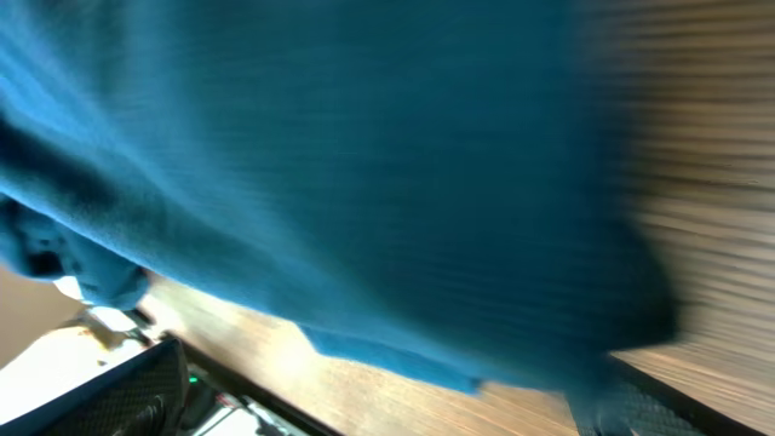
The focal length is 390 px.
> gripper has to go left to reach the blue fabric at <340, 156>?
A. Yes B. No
A
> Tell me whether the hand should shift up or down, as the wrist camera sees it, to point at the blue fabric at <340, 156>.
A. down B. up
B
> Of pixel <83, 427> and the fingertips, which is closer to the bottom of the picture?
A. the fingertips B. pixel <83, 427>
B
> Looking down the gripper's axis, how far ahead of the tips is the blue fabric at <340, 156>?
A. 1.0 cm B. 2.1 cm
B
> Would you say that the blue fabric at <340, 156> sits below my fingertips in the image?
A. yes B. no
B
